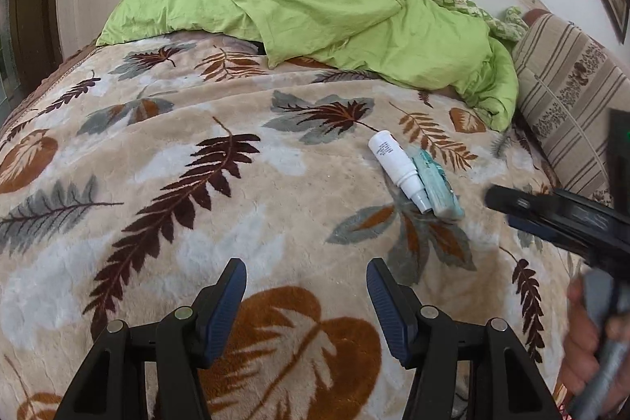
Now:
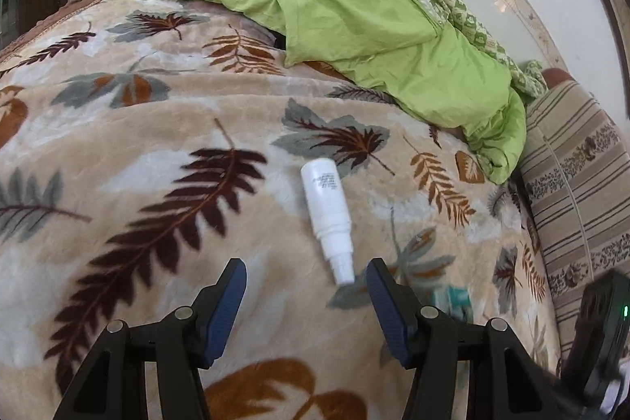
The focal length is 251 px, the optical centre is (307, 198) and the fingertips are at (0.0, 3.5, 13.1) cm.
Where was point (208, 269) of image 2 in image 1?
[218, 221]
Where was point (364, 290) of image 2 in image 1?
[361, 228]
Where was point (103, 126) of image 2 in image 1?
[123, 137]
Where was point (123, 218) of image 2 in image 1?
[148, 197]
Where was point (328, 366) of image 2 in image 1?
[333, 294]
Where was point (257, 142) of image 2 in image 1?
[250, 127]
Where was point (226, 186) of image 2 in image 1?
[228, 162]
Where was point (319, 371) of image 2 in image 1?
[324, 298]
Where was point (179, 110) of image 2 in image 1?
[182, 116]
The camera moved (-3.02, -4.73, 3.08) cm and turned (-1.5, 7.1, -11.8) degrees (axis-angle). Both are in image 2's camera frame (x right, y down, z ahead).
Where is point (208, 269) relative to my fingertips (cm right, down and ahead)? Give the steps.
In image 1: (218, 221)
Lens distortion: too large to triangulate
Depth by eye ≈ 14.1 cm
Right of the camera ≈ -6.1 cm
Down from the camera ≈ 4.4 cm
Offset = (right, down, depth) - fingertips = (-6.1, 4.4, 14.1) - (0.0, 3.5, 13.1) = (-6.1, 0.9, 1.0) cm
Is that point where the fingertips would close? no
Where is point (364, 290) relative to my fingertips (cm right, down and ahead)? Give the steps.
In image 1: (361, 228)
Lens distortion: too large to triangulate
Depth by eye ≈ 18.5 cm
Right of the camera ≈ 4.5 cm
Down from the camera ≈ 7.3 cm
Offset = (right, down, depth) - fingertips = (4.5, 7.3, 18.5) - (0.0, 3.5, 13.1) = (4.5, 3.8, 5.4) cm
Is that point where the fingertips would close? no
